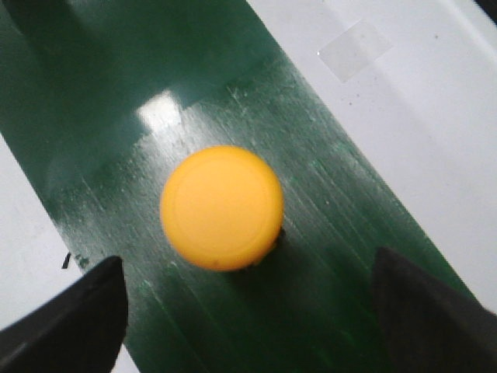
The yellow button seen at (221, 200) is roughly 3.6 centimeters across.
